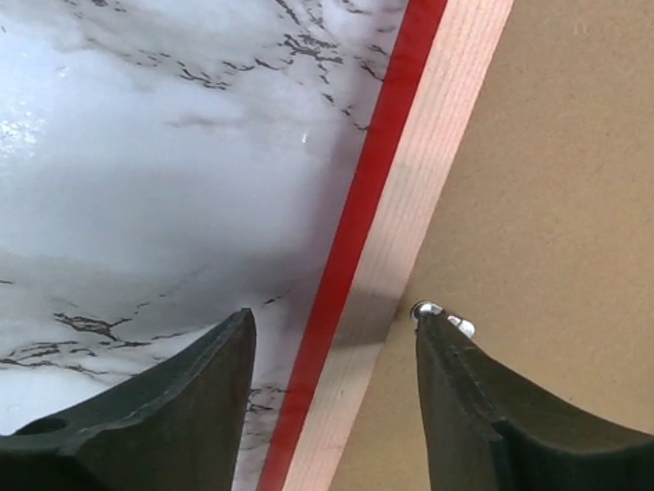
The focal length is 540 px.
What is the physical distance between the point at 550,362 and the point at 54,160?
0.556ft

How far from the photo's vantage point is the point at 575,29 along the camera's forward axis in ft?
0.459

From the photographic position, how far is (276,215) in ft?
0.484

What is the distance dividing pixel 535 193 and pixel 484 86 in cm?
3.9

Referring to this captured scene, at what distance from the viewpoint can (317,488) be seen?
173mm

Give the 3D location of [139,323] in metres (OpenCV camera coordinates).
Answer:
(-0.051, 0.021, 0.151)

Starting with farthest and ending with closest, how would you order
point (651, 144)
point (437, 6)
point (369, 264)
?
point (651, 144) > point (369, 264) > point (437, 6)

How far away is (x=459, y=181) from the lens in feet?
0.491

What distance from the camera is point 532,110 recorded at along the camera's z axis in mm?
147

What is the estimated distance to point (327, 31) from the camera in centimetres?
13.0

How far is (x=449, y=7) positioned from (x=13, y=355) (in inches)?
5.43

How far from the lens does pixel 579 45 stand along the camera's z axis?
0.142 metres

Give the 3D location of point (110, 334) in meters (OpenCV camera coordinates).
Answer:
(-0.059, 0.024, 0.150)

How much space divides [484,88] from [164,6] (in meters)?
0.079

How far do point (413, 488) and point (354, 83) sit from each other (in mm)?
148

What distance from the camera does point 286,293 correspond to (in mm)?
159

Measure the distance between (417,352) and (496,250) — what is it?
0.046 meters

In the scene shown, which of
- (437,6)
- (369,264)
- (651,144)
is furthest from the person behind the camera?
(651,144)

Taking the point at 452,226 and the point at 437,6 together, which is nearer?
the point at 437,6

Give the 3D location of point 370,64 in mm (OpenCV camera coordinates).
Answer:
(11, -45, 136)

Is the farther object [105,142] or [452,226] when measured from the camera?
[452,226]

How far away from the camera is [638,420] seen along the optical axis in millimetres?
223

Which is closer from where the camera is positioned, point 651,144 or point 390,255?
point 390,255
